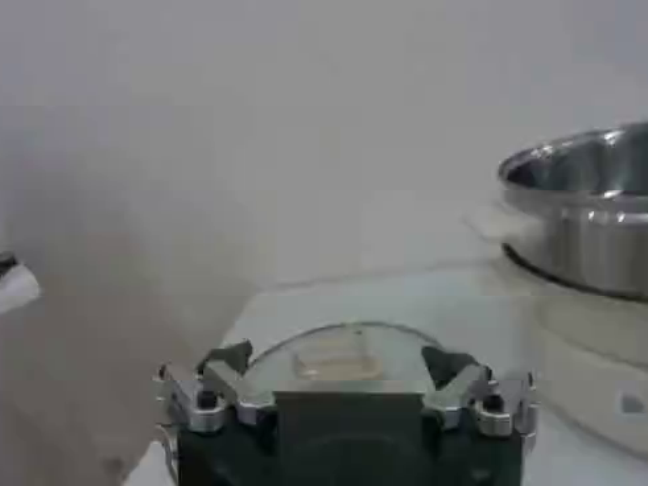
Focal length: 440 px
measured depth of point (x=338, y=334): 608 mm
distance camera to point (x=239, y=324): 737 mm
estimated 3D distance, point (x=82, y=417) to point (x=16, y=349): 236 mm
